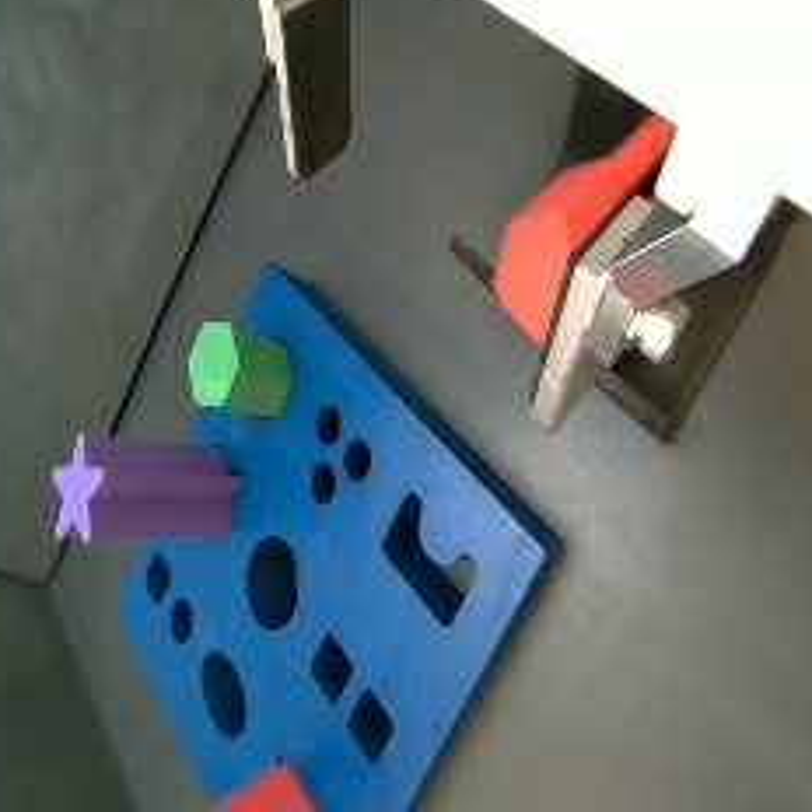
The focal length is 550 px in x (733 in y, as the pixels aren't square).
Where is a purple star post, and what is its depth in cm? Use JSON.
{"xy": [110, 491], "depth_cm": 28.5}
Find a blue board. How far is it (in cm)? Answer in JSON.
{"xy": [369, 575], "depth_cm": 31.0}
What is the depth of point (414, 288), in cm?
37.4
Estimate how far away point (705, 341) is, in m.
0.28
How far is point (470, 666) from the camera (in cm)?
27.7
